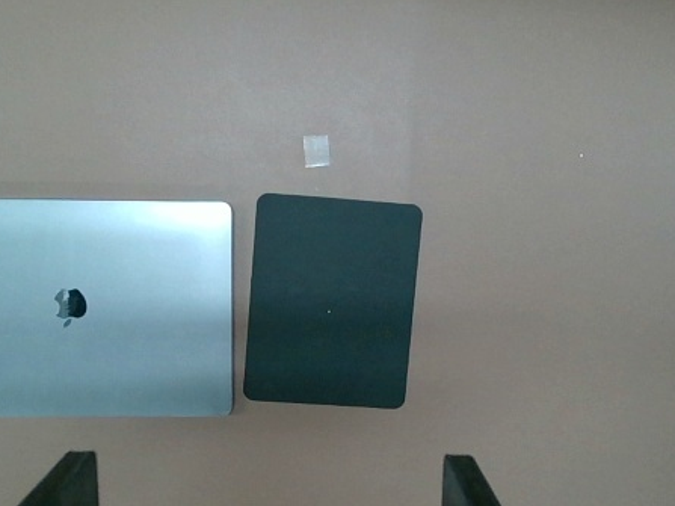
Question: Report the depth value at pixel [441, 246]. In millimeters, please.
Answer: Close to 586 mm.

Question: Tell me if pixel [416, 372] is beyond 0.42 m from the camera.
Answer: Yep

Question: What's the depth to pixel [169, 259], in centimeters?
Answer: Maybe 55.1 cm.

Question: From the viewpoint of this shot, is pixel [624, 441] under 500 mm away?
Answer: Nope

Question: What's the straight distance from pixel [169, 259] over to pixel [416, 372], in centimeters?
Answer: roughly 26.8 cm

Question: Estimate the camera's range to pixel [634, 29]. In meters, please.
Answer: I'd estimate 0.584 m.

